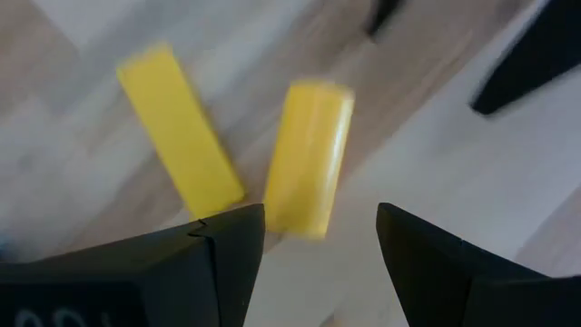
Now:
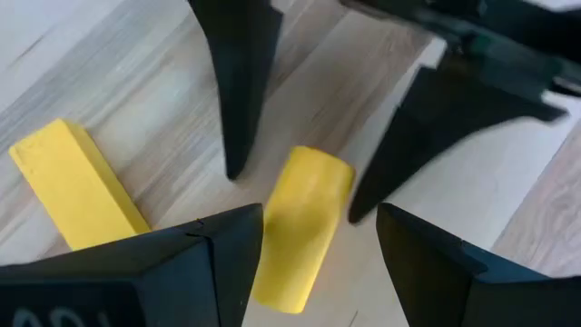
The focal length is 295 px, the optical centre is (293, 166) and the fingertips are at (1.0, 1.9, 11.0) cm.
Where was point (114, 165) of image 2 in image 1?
[204, 96]
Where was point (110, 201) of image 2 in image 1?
[203, 128]
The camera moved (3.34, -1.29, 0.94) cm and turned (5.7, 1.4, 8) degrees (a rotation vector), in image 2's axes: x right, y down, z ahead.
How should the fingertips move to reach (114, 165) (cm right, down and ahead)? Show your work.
In image 1: (204, 96)
Lens distortion: small
Without the rotation = (204, 96) rotated by (-5.7, -1.4, -8) degrees = (191, 139)
Shift in x = 191 − 114 = 77 px
Pixels from centre = 191 − 293 = -102 px
Depth = (focal length × move right − pixels from centre × move ahead) ÷ shift = (295 × 3.34 − (-102) × 0.94) ÷ 77 = (985.3 − (-95.88)) ÷ 77 = 1081.18 ÷ 77 = 14.0 cm
Right of the camera = (x − centre x) × depth ÷ focal length = (114 − 293) × 14.0 ÷ 295 = -8.5 cm
Down from the camera = (y − centre y) × depth ÷ focal length = (165 − 166) × 14.0 ÷ 295 = 0.0 cm
Offset = (right, down, depth) − fingertips = (-8.5, 0.0, 14.0) − (1.0, 1.9, 11.0) = (-9.5, -1.9, 3.0) cm
Between the fingers? no
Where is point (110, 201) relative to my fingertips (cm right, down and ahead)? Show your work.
In image 1: (203, 128)
Lens distortion: small
Without the rotation = (203, 128) rotated by (-5.7, -1.4, -8) degrees = (193, 171)
Shift in x = 193 − 110 = 83 px
Pixels from centre = 193 − 293 = -100 px
Depth = (focal length × move right − pixels from centre × move ahead) ÷ shift = (295 × 3.34 − (-100) × 0.94) ÷ 83 = (985.3 − (-94)) ÷ 83 = 1079.3 ÷ 83 = 13.0 cm
Right of the camera = (x − centre x) × depth ÷ focal length = (110 − 293) × 13.0 ÷ 295 = -8.1 cm
Down from the camera = (y − centre y) × depth ÷ focal length = (201 − 166) × 13.0 ÷ 295 = 1.5 cm
Offset = (right, down, depth) − fingertips = (-8.1, 1.5, 13.0) − (1.0, 1.9, 11.0) = (-9.1, -0.4, 2.0) cm
Between the fingers? no
